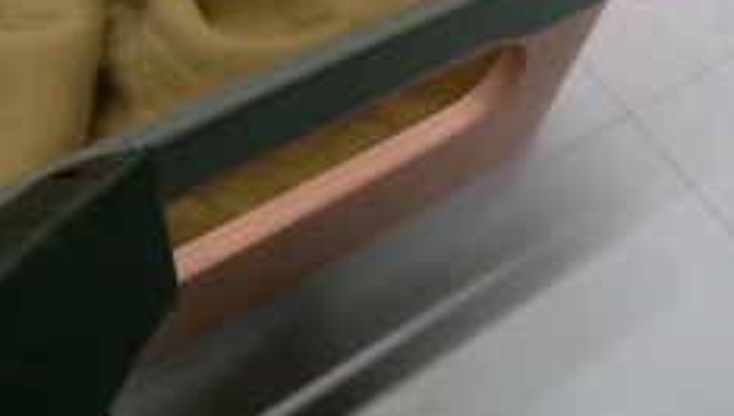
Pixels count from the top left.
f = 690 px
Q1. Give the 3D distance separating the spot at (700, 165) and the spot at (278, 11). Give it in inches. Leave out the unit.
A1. 5.1

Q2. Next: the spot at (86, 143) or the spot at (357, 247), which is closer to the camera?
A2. spot at (86, 143)

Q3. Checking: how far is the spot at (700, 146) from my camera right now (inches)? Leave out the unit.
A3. 7.7

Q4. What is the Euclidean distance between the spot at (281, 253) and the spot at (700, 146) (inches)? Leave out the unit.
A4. 5.2

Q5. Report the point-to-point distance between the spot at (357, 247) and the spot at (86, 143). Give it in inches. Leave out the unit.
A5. 2.6

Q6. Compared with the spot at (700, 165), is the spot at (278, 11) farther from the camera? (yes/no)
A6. No

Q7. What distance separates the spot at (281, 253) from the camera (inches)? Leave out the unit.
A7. 5.6

